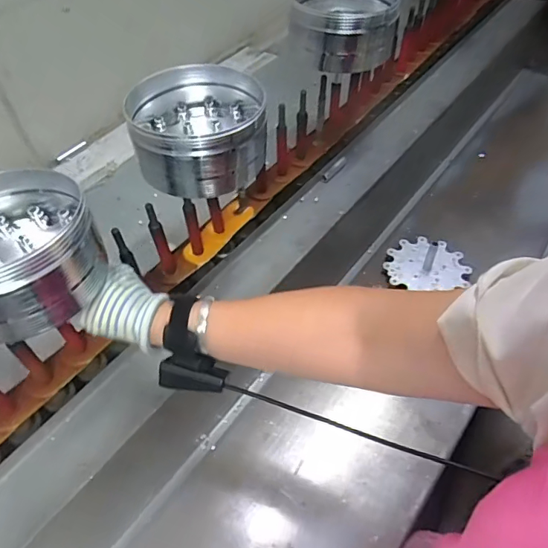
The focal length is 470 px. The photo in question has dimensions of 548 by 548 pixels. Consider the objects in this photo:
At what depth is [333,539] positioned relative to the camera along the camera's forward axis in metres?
0.640

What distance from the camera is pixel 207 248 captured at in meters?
0.698

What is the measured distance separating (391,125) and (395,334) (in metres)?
0.689

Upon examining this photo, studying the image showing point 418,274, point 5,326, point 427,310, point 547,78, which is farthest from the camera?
point 547,78

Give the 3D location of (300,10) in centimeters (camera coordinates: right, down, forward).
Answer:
(4.1, -40.3, 69.7)

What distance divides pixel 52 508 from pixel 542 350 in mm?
485

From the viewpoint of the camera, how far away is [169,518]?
2.107 ft

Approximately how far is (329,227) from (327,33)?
292 millimetres

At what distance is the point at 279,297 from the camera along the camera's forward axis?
0.440 meters

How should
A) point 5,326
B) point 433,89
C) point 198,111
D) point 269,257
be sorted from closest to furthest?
point 5,326 → point 198,111 → point 269,257 → point 433,89

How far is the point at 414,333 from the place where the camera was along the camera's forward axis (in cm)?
34.2

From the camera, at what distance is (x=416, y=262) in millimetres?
914

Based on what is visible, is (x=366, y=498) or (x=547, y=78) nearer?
(x=366, y=498)

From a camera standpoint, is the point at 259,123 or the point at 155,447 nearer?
the point at 259,123

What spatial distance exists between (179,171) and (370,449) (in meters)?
0.482

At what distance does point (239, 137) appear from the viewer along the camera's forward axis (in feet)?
1.689

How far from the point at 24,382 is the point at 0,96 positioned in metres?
0.502

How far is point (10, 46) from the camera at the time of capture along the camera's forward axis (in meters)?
0.904

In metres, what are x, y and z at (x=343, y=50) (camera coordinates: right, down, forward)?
(0.105, -0.339, 0.698)

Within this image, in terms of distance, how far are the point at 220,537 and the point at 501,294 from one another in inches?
20.81

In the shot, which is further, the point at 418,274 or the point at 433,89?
the point at 433,89

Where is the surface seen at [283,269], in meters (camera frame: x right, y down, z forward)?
(0.013, -0.007, 0.694)

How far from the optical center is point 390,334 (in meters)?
0.354
